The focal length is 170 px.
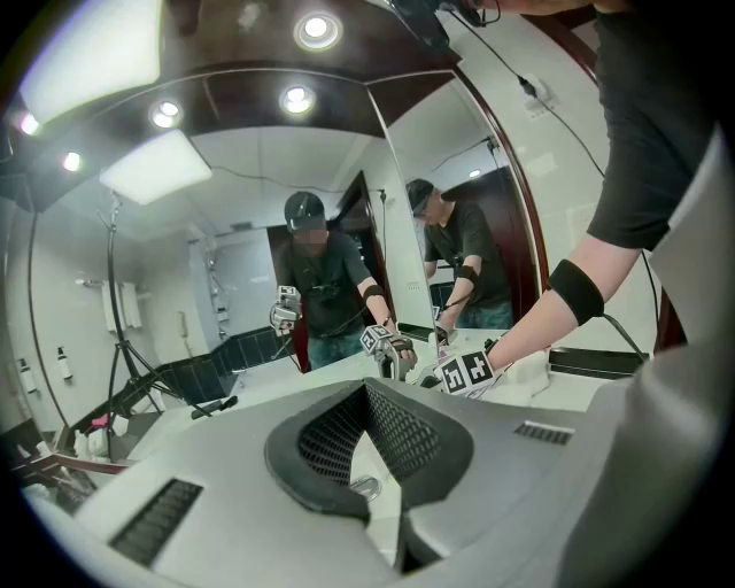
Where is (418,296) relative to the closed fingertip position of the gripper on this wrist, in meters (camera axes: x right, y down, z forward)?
(0.296, -0.018, 0.807)

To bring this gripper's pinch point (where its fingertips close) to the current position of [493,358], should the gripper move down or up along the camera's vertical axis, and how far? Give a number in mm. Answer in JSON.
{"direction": "down", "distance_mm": 73}

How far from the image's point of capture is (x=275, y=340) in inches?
86.09

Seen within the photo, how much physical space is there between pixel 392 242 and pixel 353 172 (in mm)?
682

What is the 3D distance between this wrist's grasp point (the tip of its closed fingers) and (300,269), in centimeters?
82.2

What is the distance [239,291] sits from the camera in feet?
6.374

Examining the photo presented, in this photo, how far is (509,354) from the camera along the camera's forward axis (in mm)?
247

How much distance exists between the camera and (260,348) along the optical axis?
2098 mm

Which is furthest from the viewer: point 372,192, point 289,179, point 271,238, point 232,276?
point 232,276

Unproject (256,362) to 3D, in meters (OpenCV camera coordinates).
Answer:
(-1.472, 1.001, 2.075)

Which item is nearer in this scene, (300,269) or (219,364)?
(300,269)

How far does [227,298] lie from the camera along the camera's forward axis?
187.8 centimetres

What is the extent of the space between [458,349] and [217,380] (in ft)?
6.761

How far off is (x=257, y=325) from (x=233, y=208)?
4.809 feet

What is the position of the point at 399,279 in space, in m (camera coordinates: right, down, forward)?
(0.220, -0.066, 1.035)

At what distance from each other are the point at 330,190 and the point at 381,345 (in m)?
1.584

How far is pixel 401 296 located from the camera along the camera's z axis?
105.0 cm

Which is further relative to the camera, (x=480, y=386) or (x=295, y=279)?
(x=295, y=279)

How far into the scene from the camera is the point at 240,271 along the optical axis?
1.936 meters

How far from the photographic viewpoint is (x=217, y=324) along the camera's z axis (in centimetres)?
165.1

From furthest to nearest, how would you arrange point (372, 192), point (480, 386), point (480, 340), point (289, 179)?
point (289, 179) → point (372, 192) → point (480, 340) → point (480, 386)

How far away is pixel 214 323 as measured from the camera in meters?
1.568

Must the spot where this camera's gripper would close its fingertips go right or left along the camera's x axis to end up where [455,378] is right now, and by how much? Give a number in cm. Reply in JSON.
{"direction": "right", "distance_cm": 14.6}

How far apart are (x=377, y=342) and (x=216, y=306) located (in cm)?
218.0

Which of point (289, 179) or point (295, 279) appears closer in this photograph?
point (295, 279)

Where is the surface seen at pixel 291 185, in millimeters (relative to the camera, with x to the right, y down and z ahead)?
(-628, -921, 1314)

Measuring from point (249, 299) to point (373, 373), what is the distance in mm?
1997
